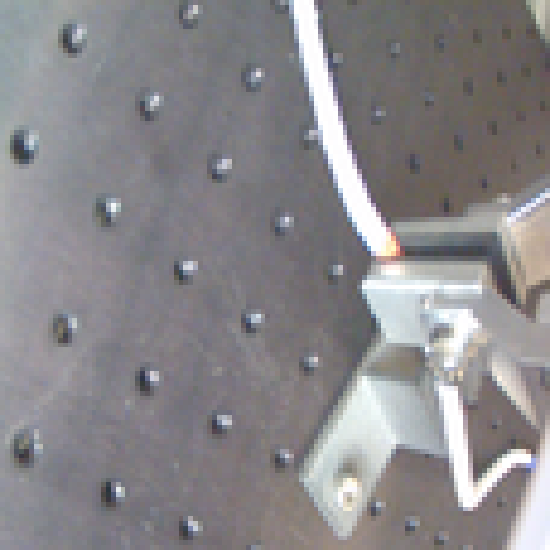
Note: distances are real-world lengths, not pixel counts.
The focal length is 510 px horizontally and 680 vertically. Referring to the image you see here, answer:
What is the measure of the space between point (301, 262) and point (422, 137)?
72mm

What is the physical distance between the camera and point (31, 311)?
107mm

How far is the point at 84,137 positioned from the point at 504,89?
0.666ft

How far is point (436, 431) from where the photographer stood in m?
0.152

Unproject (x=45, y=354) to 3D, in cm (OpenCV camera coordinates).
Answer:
(-5.3, 1.4, 10.9)

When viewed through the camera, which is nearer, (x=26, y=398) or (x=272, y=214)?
(x=26, y=398)

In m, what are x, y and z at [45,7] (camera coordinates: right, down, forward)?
(-0.055, -0.049, 0.108)

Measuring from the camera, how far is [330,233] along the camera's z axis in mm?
160

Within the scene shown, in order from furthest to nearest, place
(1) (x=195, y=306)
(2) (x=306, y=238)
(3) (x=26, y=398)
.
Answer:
(2) (x=306, y=238) → (1) (x=195, y=306) → (3) (x=26, y=398)

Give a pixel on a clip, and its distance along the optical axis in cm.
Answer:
(378, 441), 16.8 cm

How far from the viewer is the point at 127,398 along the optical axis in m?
0.121

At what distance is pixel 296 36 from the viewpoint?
0.153 meters

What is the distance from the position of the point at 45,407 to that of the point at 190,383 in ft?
0.126

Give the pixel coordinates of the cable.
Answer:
[340,142]

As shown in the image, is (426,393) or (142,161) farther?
(426,393)

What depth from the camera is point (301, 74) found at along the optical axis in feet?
0.506

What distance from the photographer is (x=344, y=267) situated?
164mm

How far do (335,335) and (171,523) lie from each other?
68mm

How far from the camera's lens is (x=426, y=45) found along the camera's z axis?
193mm
